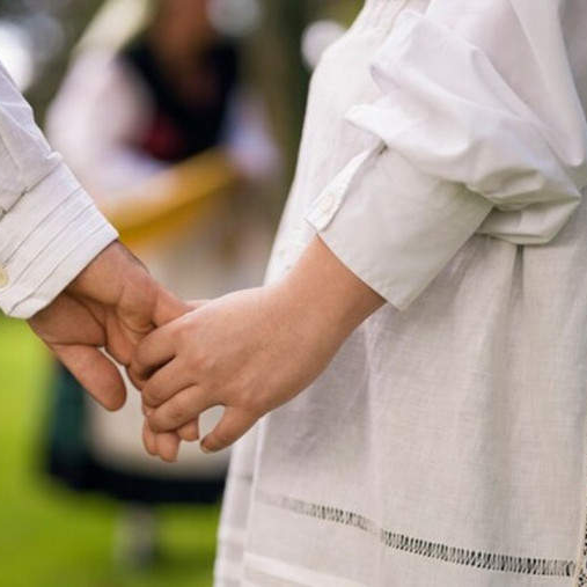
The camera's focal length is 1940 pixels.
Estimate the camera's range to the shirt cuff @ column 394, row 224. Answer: It's 134.0 centimeters away.
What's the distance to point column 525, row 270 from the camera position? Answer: 135.0 centimeters.
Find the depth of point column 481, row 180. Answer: Approximately 130.0 centimeters.
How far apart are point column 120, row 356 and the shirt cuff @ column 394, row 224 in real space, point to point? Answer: Around 25.9 centimeters, point to point.
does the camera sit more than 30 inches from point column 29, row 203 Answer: yes
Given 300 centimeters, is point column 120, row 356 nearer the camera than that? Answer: yes
